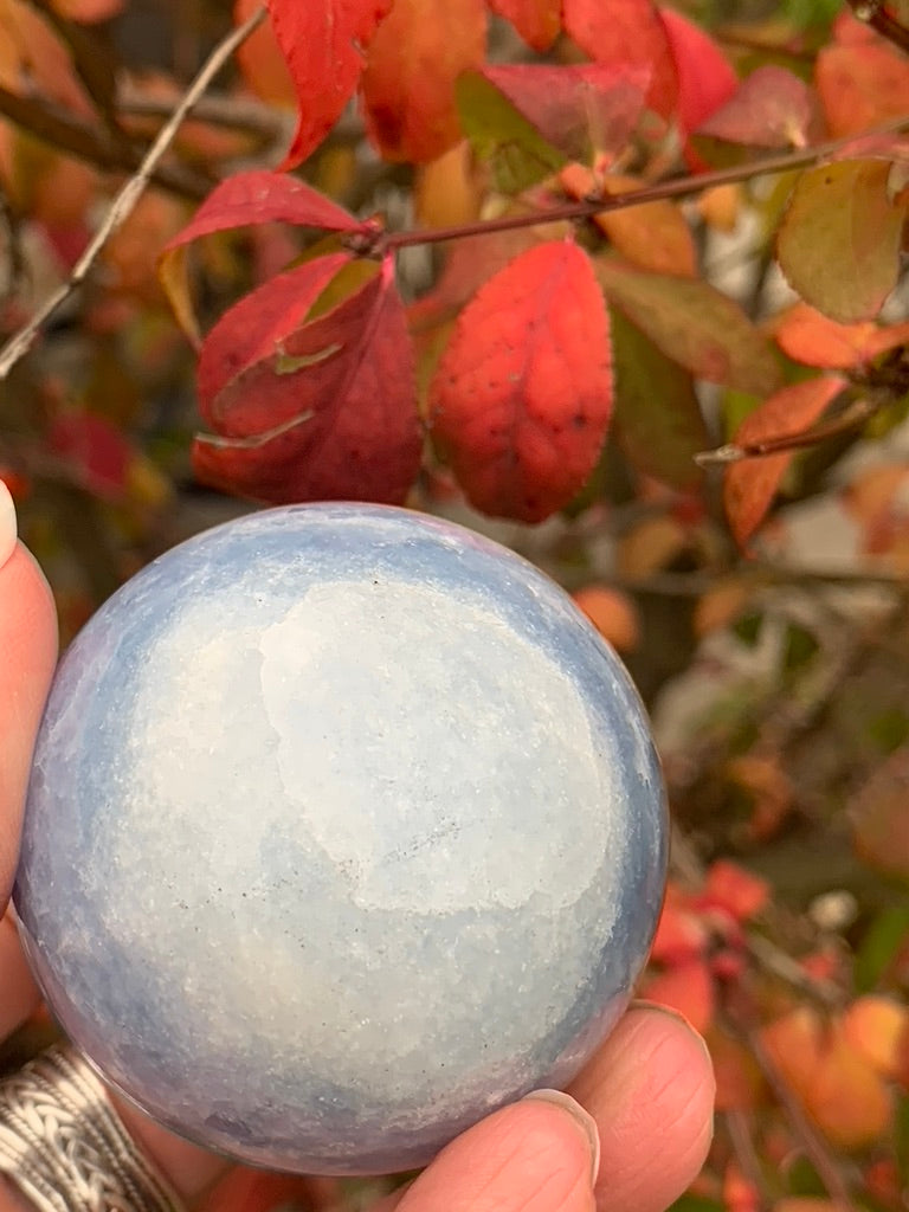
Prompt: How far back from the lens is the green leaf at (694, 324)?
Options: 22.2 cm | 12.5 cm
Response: 22.2 cm

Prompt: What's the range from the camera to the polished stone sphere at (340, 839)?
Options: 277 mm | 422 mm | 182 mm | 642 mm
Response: 182 mm

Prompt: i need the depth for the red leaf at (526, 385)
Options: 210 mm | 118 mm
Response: 210 mm

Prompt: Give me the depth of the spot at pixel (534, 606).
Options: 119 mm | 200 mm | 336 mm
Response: 200 mm

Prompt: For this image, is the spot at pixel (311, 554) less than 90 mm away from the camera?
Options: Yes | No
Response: No

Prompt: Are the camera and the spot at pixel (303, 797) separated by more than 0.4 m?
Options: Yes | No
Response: No

